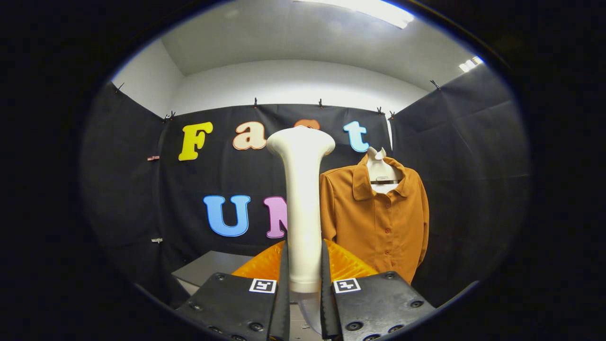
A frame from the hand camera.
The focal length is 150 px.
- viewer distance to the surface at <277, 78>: 117cm.
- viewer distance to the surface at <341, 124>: 117cm.
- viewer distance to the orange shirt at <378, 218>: 44cm.
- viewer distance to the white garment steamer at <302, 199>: 13cm.
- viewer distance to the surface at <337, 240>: 42cm.
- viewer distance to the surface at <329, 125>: 114cm.
